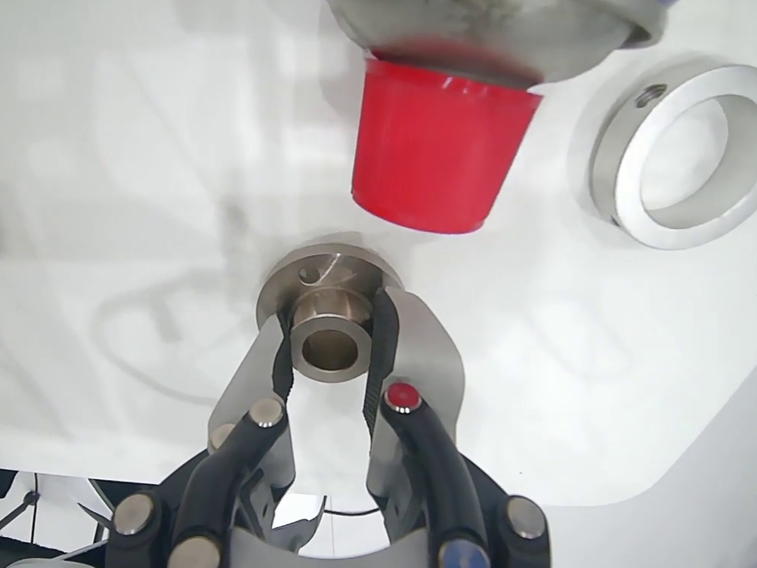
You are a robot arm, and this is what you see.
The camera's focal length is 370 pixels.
[request] Judging by the photo, is the red cap located at [440, 141] more to the left or more to the right than the small shiny metal flanged bushing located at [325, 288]?
[reply] right
[request] Suppose the small shiny metal flanged bushing doesn't move. Would the red cap located at [440, 141] have to travel farther from the camera or closer to the camera to reach it?
[reply] farther
[request] With the gripper camera view in mind, would the red cap located at [440, 141] be narrower than 0.6 inches?
[reply] no
